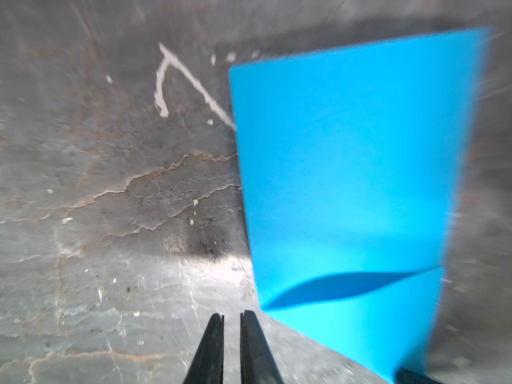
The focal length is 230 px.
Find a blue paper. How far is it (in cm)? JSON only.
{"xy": [353, 121], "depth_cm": 9.9}
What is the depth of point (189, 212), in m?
0.112
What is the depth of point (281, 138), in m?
0.101
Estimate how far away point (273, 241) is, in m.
0.114
